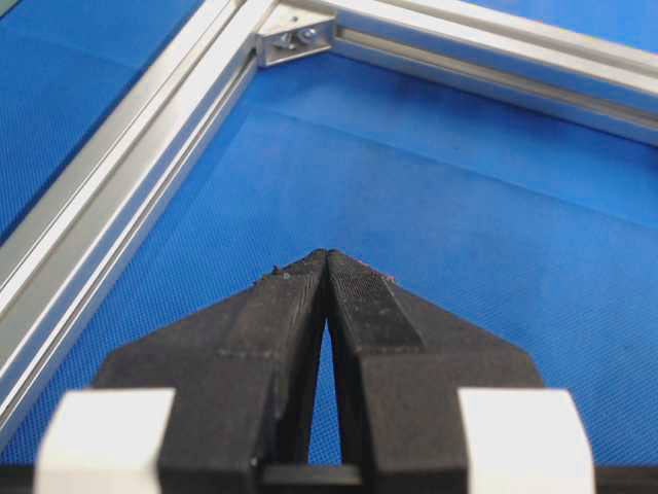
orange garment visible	no
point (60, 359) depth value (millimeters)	224
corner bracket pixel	(293, 38)
